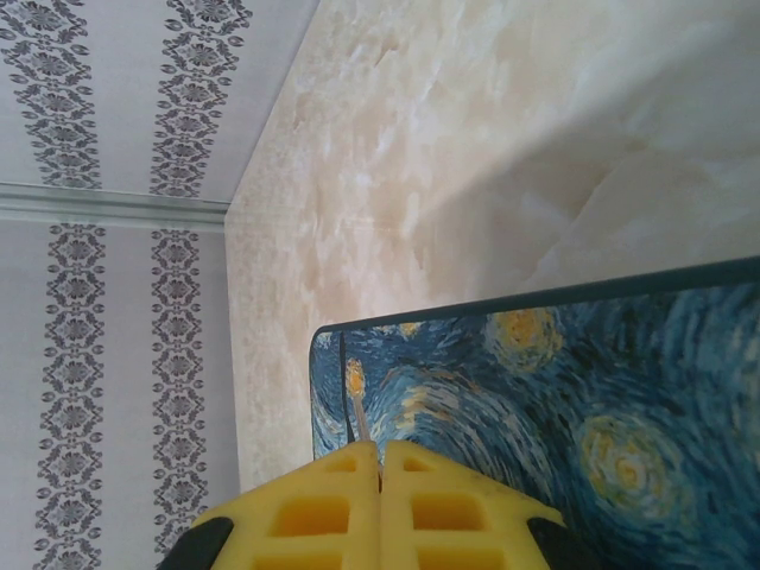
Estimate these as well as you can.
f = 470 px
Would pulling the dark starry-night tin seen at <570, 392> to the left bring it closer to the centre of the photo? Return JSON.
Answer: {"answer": "yes"}
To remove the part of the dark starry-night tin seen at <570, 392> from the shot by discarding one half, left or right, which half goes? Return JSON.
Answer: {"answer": "right"}
